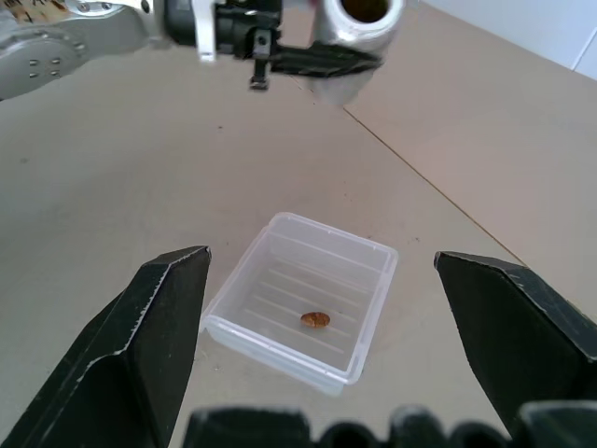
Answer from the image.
(1) Tell me how wide the box at [303, 266] is. Give it in millimetres. No need to be exact. Number only.
Solution: 102
